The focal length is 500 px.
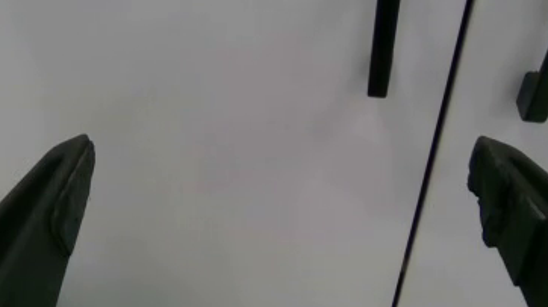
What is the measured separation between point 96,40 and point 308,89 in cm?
14.6

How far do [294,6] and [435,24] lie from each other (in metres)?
0.079

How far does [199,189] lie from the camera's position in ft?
1.286

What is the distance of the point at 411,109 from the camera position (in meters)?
0.314

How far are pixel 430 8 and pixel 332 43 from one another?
57 mm

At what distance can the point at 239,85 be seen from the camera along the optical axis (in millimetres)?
324

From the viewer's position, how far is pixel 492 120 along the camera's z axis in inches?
12.30

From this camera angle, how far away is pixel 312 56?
30.2 cm

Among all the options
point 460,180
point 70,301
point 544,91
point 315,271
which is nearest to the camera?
point 544,91

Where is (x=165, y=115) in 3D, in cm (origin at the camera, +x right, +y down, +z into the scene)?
(-7.9, -2.7, 35.2)

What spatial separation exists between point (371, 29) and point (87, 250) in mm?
350

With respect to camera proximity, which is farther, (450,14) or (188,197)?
(188,197)

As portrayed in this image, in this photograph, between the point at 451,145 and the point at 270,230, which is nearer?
the point at 451,145

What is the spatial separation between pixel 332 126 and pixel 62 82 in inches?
7.79

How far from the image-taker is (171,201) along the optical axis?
1.336 ft

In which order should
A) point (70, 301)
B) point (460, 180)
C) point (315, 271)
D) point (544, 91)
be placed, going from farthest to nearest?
point (70, 301) > point (315, 271) > point (460, 180) > point (544, 91)

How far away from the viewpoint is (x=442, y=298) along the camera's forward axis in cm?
42.3

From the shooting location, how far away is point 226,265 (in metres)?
0.443

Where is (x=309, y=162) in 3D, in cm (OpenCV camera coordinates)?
(2.5, 0.7, 35.4)

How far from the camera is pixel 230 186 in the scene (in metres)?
0.383

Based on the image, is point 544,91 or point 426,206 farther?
point 426,206

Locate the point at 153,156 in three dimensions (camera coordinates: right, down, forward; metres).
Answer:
(-0.095, 0.003, 0.379)

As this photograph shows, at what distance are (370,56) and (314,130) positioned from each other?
2.61 inches
